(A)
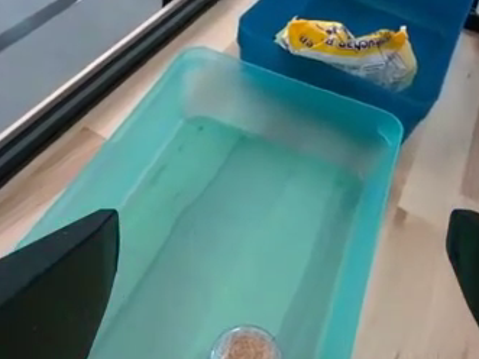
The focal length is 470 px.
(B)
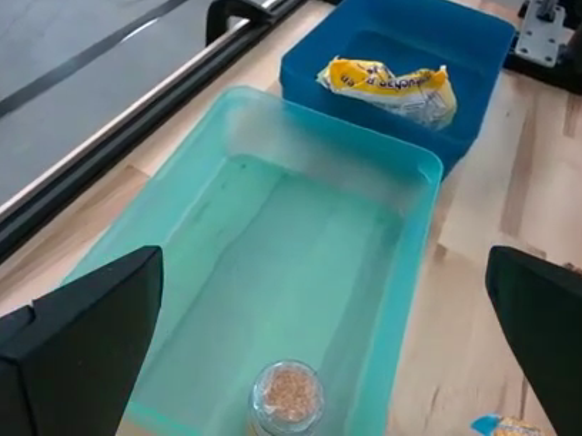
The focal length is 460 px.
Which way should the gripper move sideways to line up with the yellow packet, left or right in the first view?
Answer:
right
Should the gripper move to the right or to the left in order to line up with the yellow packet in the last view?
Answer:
right
